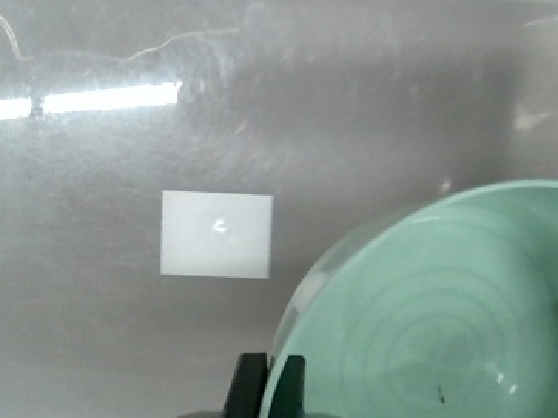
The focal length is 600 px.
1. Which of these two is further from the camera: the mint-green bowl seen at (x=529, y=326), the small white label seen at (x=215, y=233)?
The small white label
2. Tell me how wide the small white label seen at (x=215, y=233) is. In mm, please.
44 mm
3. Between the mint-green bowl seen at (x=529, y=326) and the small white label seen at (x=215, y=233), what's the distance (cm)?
12.4 cm
